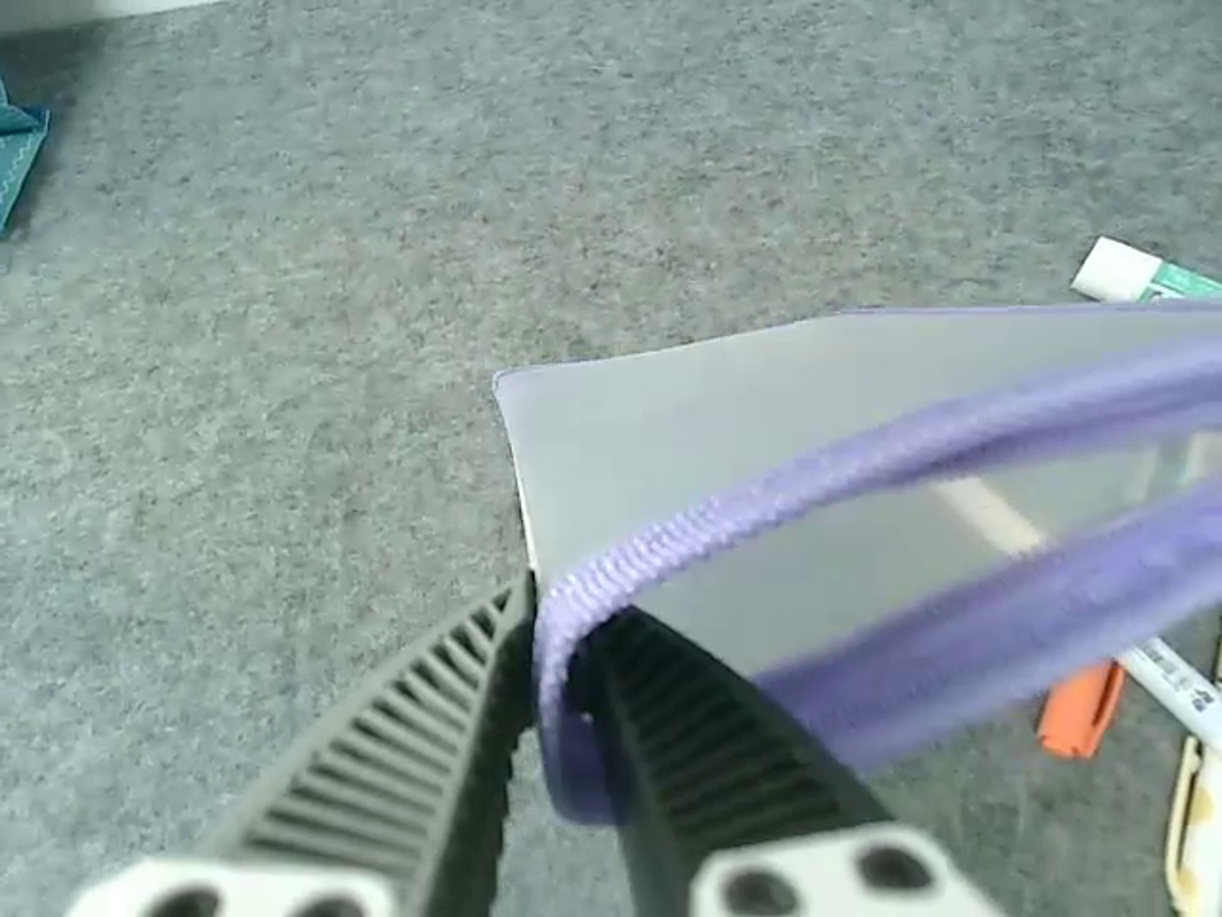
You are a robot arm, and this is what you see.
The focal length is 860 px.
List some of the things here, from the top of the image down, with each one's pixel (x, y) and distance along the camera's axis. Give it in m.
1. teal fabric object: [23, 130]; 0.387 m
2. white green tube: [1114, 270]; 0.300 m
3. white marker: [1184, 692]; 0.241 m
4. orange marker cap: [1077, 711]; 0.238 m
5. yellow white pen: [1194, 839]; 0.224 m

